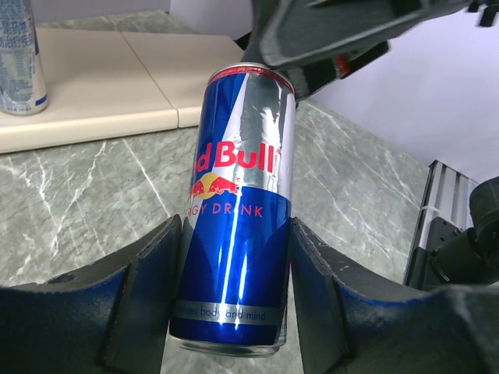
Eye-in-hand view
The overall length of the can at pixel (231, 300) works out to thirteen centimetres.
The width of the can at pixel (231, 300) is five centimetres.
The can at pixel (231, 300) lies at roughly eleven centimetres from the camera.
